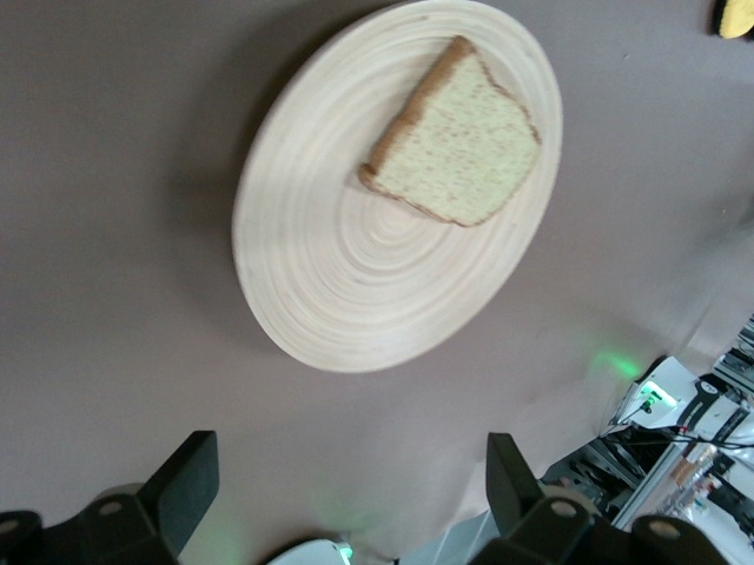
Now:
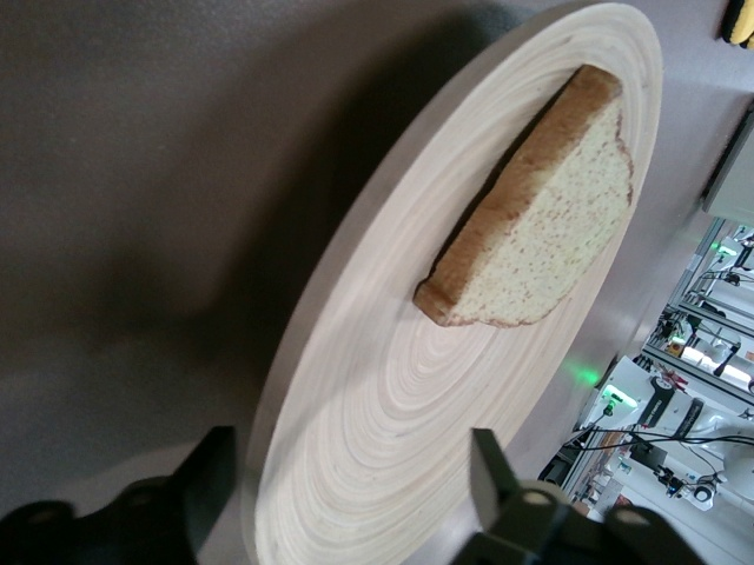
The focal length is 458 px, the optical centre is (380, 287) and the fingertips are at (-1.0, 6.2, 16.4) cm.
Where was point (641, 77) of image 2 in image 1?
[521, 48]
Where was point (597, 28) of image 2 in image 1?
[451, 13]
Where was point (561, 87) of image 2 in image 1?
[444, 48]
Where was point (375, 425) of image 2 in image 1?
[338, 265]
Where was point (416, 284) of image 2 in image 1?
[358, 165]
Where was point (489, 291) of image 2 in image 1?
[407, 177]
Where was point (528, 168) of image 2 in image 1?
[420, 95]
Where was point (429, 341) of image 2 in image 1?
[378, 216]
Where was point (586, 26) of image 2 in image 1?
[437, 11]
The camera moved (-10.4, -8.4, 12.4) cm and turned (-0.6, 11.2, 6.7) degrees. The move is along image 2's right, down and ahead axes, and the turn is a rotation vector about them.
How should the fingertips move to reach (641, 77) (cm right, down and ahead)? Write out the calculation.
Match in image 1: (521, 48)
Lens distortion: small
With the camera's turn undone = (521, 48) rotated by (0.6, -11.2, -6.7) degrees = (400, 41)
Disparity in x = 400 - 641 = -241 px
Pixels from centre = 400 - 380 = 20 px
Depth = (focal length × move right - pixels from centre × move ahead) / disparity = (458 × (-10.4) - 20 × 12.4) / (-241) = (-4763.2 - 248) / (-241) = -5011.2 / (-241) = 20.8 cm
Right of the camera ≈ 12.0 cm
Down from the camera ≈ -9.7 cm
Offset = (right, down, depth) - fingertips = (12.0, -9.7, 20.8) - (-1.0, 6.2, 16.4) = (13.0, -15.9, 4.4) cm
Is that point where the fingertips would close? no
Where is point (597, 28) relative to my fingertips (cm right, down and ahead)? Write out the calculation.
Match in image 1: (451, 13)
Lens distortion: small
With the camera's turn undone = (451, 13) rotated by (0.6, -11.2, -6.7) degrees = (329, 6)
Disparity in x = 329 - 597 = -268 px
Pixels from centre = 329 - 380 = -51 px
Depth = (focal length × move right - pixels from centre × move ahead) / disparity = (458 × (-10.4) - (-51) × 12.4) / (-268) = (-4763.2 - (-632.4)) / (-268) = -4130.8 / (-268) = 15.4 cm
Right of the camera = (x - centre x) × depth / focal length = (597 - 380) × 15.4 / 458 = 7.3 cm
Down from the camera = (y - centre y) × depth / focal length = (28 - 287) × 15.4 / 458 = -8.7 cm
Offset = (right, down, depth) - fingertips = (7.3, -8.7, 15.4) - (-1.0, 6.2, 16.4) = (8.3, -14.9, -1.0) cm
Is that point where the fingertips would close? no
